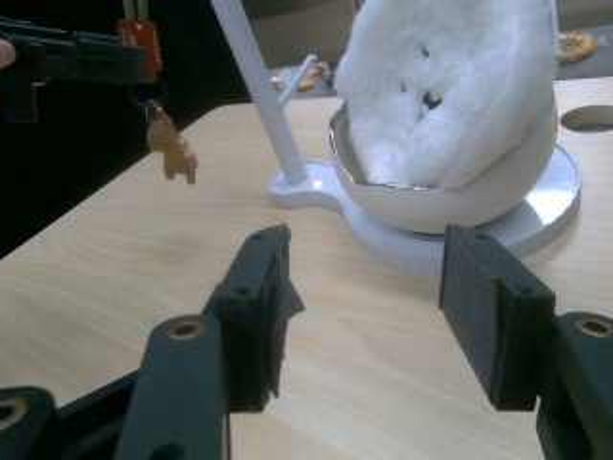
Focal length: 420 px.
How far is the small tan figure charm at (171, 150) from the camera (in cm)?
31.7
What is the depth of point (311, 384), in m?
0.229
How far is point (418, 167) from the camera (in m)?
0.217
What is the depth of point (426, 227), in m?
0.244
